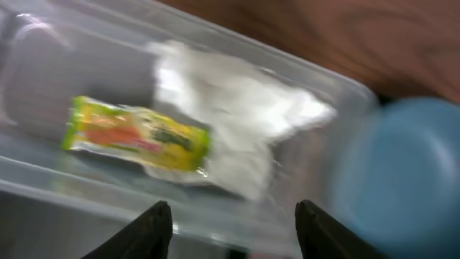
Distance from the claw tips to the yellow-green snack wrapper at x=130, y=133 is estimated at 0.155 m.
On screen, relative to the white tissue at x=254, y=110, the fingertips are lower.
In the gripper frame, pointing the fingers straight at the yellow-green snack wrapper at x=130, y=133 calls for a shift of 0.093 m left and 0.025 m down.
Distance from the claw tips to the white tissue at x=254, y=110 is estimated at 0.145 m.
